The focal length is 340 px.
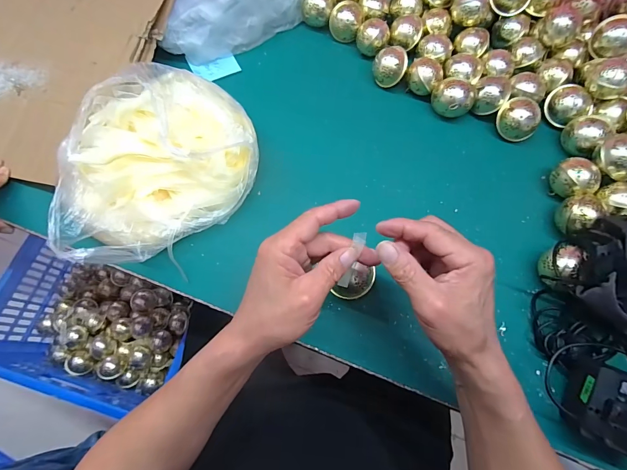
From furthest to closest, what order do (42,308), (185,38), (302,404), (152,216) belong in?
1. (42,308)
2. (185,38)
3. (302,404)
4. (152,216)

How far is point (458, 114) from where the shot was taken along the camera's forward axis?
1.744 ft

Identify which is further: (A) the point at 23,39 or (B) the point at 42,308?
(B) the point at 42,308

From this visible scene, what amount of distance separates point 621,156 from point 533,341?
0.281 metres

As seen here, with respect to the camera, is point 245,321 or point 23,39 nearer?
point 245,321

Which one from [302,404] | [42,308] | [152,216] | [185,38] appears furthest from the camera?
[42,308]

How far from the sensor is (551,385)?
423 millimetres

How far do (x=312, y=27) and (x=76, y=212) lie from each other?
0.516 metres

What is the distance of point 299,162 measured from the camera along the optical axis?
52.5 centimetres

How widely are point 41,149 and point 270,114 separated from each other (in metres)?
0.352

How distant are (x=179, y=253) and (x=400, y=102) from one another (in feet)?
1.378

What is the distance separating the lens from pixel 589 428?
365mm

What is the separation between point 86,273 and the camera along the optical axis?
3.345 feet

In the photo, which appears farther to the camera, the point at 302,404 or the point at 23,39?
the point at 23,39

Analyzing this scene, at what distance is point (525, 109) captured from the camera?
502mm

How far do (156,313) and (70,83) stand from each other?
0.624 meters

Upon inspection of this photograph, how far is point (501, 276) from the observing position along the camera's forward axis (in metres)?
0.463

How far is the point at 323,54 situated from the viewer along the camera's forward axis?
0.611 metres

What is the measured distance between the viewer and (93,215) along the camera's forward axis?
1.302 feet

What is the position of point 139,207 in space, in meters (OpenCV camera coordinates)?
(-0.218, -0.035, 0.424)

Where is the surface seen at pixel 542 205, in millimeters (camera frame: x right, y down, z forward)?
(338, -45, 505)

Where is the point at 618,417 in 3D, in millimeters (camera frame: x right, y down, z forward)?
(300, 178, 351)

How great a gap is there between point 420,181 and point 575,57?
1.215ft
